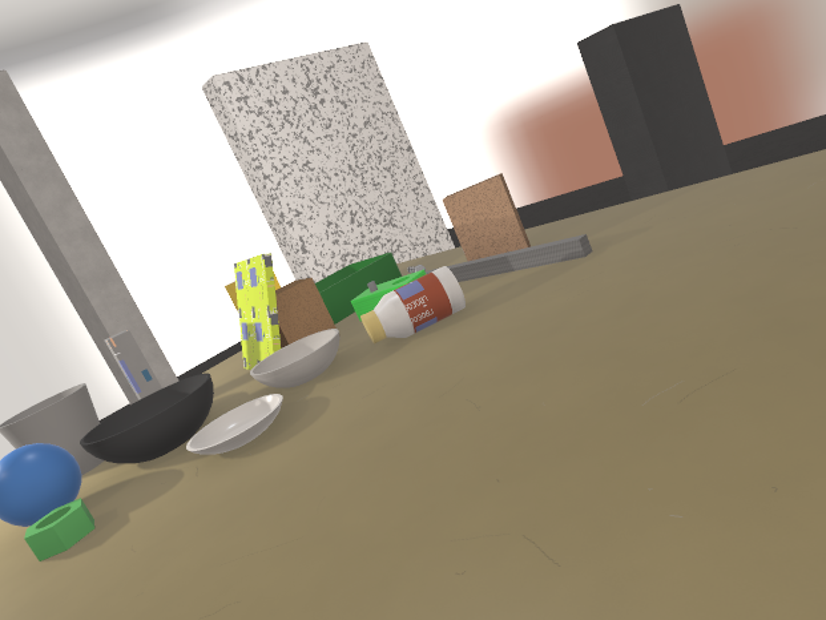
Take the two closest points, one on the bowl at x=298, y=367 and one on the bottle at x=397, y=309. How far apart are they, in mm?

around 27mm

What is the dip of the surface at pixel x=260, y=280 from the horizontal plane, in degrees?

around 68°

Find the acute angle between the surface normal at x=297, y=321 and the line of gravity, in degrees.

around 90°

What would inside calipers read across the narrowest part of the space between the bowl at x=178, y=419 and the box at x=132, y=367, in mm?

around 61mm

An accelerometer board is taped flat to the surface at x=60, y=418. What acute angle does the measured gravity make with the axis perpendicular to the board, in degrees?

around 81°

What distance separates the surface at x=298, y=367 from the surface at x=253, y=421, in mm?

around 64mm

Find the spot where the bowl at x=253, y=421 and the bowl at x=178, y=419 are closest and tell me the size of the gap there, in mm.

around 28mm

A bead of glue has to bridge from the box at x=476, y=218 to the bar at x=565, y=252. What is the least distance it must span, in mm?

around 10mm

